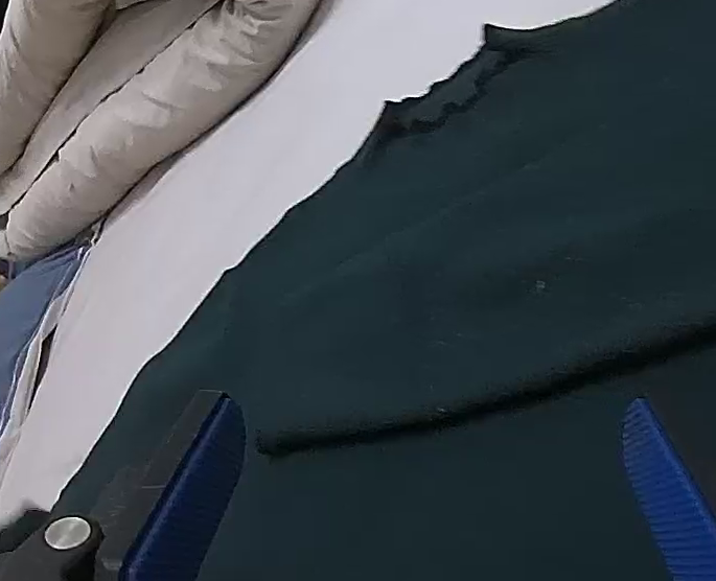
the dark green sweater near (661, 317) depth (inches): 8.1
dist the surface at (440, 277) to the dark green sweater near (661, 317) (inches): 4.8
camera range to the surface at (388, 128) (inches): 16.9
camera range to the surface at (467, 326) (inches): 11.0
depth at the surface at (644, 355) (inches): 8.1
range delta the surface at (160, 117) minus the surface at (121, 498) (inches): 28.9
the surface at (440, 277) compared to the surface at (118, 167), nearer: surface at (440, 277)
